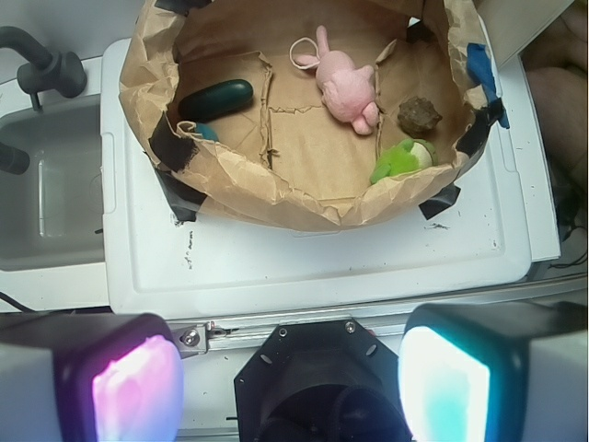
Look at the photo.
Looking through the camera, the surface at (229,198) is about 19.0 cm away.
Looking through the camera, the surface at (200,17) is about 26.3 cm away.
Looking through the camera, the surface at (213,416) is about 28.8 cm away.
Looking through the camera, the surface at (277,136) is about 29.0 cm away.
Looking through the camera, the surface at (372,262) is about 28.3 cm away.
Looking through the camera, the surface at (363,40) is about 29.5 cm away.
